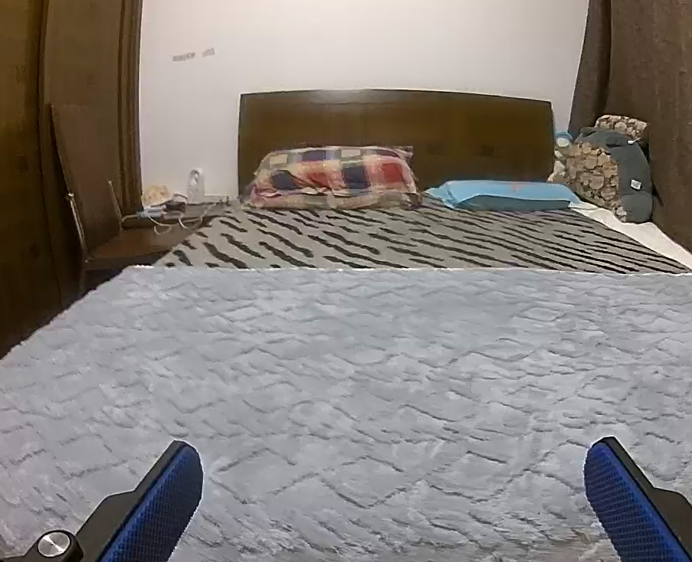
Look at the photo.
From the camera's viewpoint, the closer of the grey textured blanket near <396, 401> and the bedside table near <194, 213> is the grey textured blanket.
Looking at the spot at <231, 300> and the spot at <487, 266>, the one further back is the spot at <487, 266>.
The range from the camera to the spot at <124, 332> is 681 mm.
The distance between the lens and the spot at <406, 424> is 465 mm.
